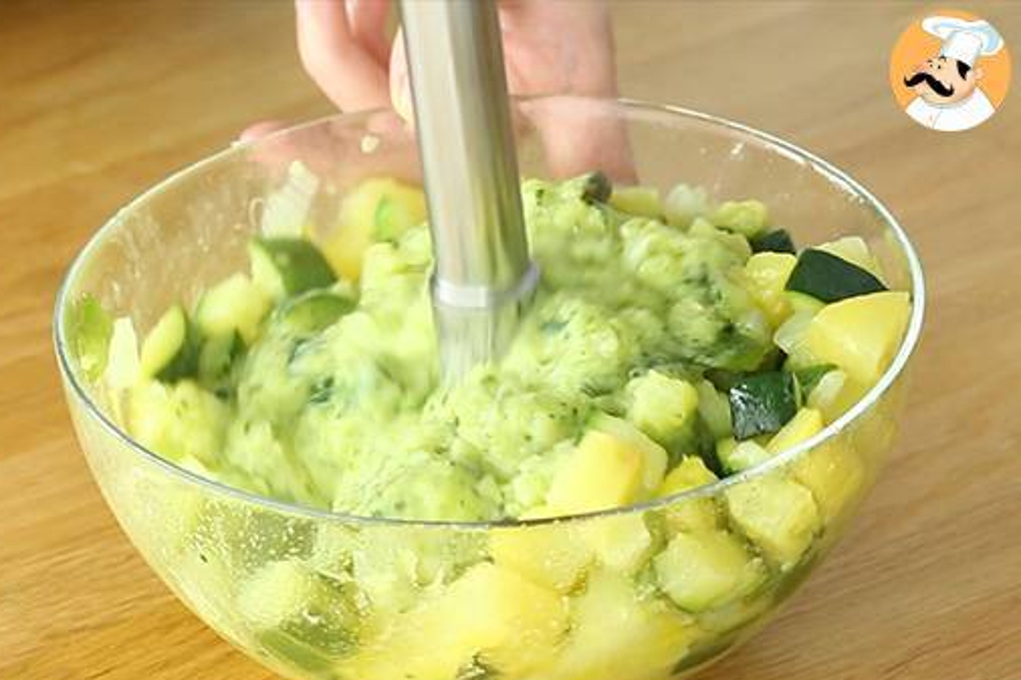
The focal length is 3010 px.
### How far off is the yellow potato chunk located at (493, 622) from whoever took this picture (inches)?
The estimated depth of the yellow potato chunk located at (493, 622) from the camera is 29.4 inches.

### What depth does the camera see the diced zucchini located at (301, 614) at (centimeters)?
The diced zucchini located at (301, 614) lies at roughly 76.8 centimeters from the camera.

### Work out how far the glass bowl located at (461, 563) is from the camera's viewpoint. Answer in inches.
From the viewpoint of this photo, the glass bowl located at (461, 563) is 29.2 inches away.

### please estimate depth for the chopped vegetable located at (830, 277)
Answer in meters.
The z-distance from the camera to the chopped vegetable located at (830, 277) is 0.834 meters.

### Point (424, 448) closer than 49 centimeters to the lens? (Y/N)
N.

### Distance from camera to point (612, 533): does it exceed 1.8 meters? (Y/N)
N.

